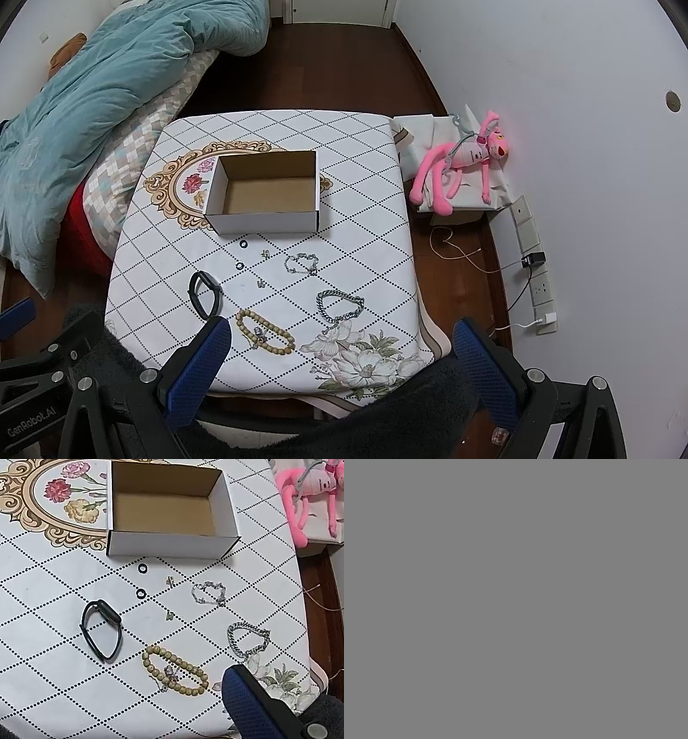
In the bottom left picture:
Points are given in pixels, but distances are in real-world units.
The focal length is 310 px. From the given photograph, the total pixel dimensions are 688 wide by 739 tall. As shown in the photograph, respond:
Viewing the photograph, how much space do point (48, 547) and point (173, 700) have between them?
27.6cm

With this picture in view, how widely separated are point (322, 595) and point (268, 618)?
0.74m

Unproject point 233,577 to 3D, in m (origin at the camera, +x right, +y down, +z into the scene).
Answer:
(0.096, -0.032, 0.470)

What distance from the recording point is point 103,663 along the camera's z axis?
38.0 cm

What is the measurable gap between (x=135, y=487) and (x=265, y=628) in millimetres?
299

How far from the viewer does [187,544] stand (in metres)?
0.41

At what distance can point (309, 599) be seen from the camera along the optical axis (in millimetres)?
1050

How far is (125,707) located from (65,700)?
0.08 meters

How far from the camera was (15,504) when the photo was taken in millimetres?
412

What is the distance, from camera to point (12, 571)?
14.98 inches

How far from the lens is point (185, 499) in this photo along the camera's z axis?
48.9cm

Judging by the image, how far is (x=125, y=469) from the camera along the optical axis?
1.366ft

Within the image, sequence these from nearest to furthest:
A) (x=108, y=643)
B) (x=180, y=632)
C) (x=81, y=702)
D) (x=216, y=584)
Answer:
(x=81, y=702) → (x=108, y=643) → (x=180, y=632) → (x=216, y=584)

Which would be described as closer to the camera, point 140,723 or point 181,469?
point 140,723

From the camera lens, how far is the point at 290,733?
0.08 metres

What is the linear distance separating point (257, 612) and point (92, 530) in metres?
0.28

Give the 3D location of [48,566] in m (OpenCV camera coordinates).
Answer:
(-0.172, -0.045, 0.397)

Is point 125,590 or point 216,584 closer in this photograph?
point 125,590

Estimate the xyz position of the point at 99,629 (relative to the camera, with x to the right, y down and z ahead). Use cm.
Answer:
(-9.5, 4.1, 39.1)

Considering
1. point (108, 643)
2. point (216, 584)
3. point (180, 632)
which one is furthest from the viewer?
point (216, 584)

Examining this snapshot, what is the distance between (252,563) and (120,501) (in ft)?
0.77

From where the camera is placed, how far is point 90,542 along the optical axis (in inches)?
16.72

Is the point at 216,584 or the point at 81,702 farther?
the point at 216,584
